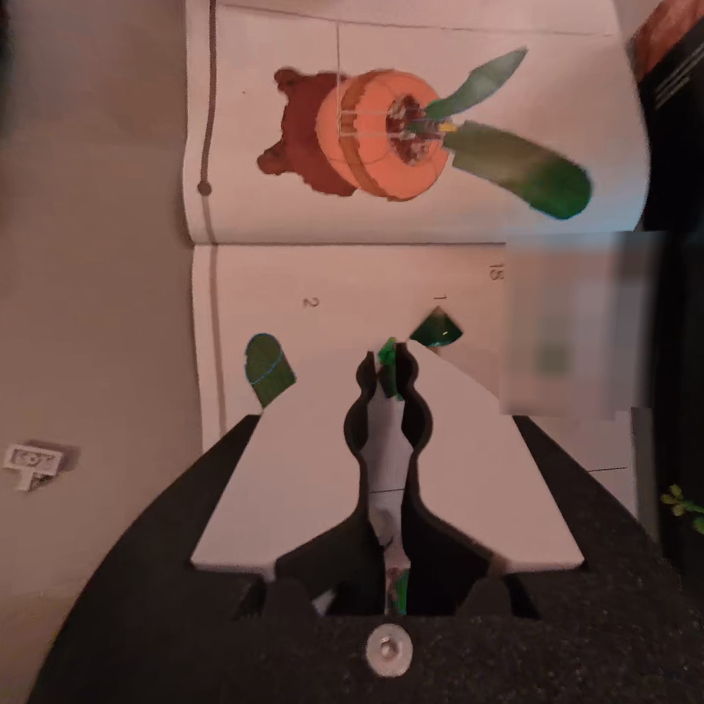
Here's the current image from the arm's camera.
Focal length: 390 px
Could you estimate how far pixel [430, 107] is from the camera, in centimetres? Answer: Roughly 15.8 cm.
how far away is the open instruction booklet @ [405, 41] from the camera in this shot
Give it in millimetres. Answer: Roughly 169 mm.
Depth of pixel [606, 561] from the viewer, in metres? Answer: Roughly 0.057 m.
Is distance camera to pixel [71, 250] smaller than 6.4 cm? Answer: No.
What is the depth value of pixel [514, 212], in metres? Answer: Roughly 0.152 m.
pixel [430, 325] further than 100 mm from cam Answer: Yes.
